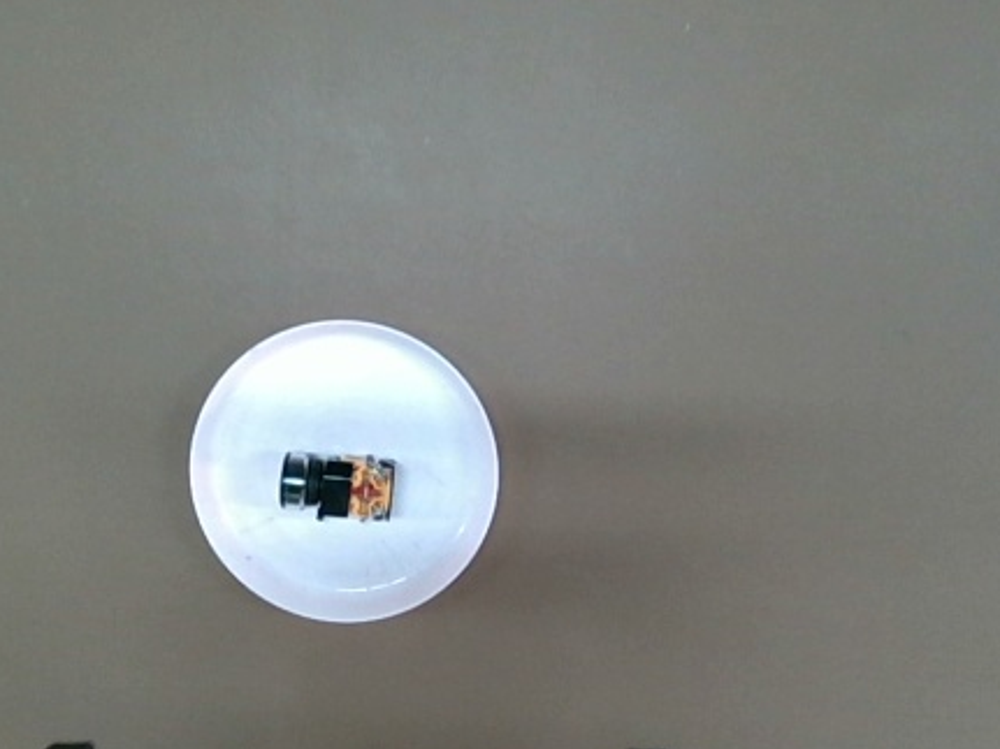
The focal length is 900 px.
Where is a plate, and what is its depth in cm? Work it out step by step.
Pixel: (356, 585)
Endpoints: (235, 362), (453, 580)
Size in the image = √((453 − 235)² + (580 − 362)²) = 308 px
Physical size ≈ 18.6 cm
Distance from the camera = focal length × physical size ÷ size in the image = 900 × 18.6 ÷ 308 = 54.4 cm
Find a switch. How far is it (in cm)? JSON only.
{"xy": [335, 488], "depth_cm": 52.8}
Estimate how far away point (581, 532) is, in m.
0.561
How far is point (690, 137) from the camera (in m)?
0.520
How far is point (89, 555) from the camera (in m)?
0.570
